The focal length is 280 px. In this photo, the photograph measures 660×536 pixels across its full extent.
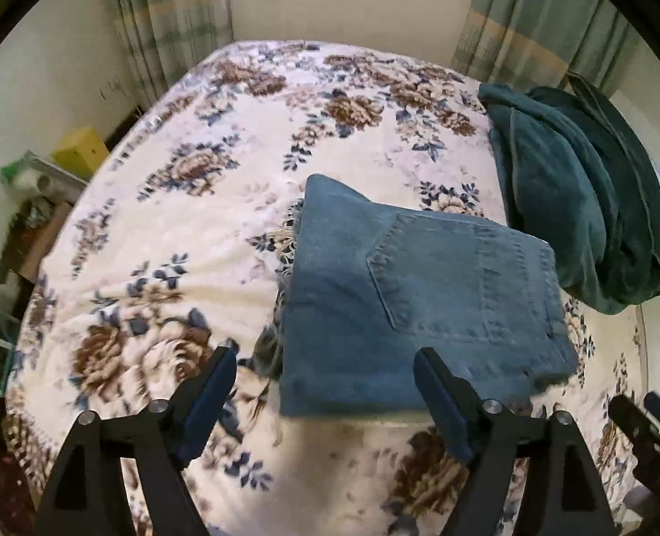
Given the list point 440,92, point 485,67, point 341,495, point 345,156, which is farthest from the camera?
point 485,67

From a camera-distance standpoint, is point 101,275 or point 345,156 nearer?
point 101,275

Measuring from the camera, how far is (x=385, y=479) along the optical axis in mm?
293

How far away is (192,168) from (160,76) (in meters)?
1.260

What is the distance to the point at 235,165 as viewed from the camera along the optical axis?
513 millimetres

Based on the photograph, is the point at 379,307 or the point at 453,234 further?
the point at 453,234

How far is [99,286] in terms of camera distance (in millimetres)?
373

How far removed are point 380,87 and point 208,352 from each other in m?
0.830

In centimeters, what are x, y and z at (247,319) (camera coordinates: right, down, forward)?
(-11.9, 7.5, 37.5)

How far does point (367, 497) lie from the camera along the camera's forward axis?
278mm

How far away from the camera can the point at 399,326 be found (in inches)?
7.96

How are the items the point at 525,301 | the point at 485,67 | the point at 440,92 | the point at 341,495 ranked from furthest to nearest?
1. the point at 485,67
2. the point at 440,92
3. the point at 341,495
4. the point at 525,301

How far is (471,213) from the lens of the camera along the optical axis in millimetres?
517

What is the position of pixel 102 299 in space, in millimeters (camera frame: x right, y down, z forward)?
(-414, 57, 362)

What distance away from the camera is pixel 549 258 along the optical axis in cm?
26.2

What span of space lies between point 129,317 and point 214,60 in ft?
3.364

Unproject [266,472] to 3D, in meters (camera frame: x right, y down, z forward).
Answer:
(-0.085, 0.279, 0.285)

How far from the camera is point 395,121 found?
2.033ft

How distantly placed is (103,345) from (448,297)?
0.515m

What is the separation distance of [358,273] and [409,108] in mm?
662

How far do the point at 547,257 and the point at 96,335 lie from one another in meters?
0.701

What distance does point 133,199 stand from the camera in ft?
1.526

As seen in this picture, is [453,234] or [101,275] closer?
[453,234]
